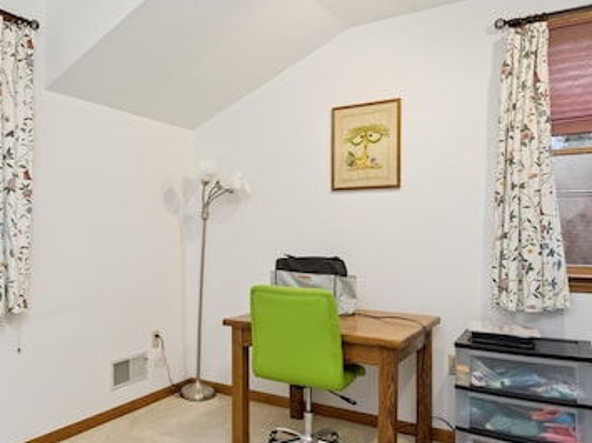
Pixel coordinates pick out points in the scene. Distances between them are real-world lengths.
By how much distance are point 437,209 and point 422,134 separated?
46 centimetres

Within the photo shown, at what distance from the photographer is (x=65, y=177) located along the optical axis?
2.79 m

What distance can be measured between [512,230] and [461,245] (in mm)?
344

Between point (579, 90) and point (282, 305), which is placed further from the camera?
point (579, 90)

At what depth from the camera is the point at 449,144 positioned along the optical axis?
10.4ft

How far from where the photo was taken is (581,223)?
2962mm

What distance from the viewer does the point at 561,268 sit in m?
2.81

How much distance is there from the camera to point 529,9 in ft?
9.90

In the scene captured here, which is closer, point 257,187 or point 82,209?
point 82,209

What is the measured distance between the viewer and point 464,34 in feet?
10.4

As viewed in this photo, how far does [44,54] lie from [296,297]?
1.92 m

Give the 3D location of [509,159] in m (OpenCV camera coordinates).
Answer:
(1.08, -0.32, 2.89)

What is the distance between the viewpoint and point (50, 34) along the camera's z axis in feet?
8.78

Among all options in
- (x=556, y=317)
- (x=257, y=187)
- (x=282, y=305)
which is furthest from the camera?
(x=257, y=187)

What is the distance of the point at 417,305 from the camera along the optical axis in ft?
10.6

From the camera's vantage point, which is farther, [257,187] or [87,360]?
[257,187]

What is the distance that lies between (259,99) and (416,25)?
1.09m

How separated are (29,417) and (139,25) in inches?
85.8

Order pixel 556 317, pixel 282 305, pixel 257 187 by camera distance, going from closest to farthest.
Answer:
pixel 282 305 < pixel 556 317 < pixel 257 187

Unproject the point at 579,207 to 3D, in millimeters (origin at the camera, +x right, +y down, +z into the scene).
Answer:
(1444, -71, 2968)

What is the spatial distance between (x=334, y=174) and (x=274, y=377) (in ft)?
4.75

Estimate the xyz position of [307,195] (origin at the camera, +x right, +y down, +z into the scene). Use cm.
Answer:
(6, -17, 353)

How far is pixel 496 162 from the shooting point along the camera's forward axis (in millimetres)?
3021
